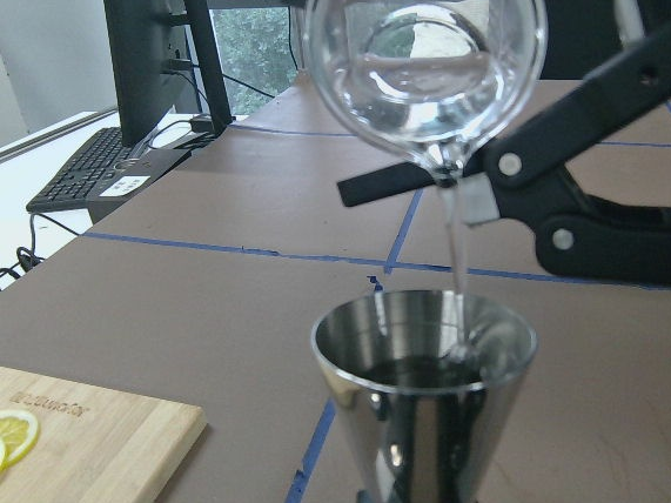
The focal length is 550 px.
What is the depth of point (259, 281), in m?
0.575
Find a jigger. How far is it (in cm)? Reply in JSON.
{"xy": [382, 336], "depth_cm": 21.3}
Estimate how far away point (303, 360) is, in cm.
46.7
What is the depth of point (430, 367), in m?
0.210
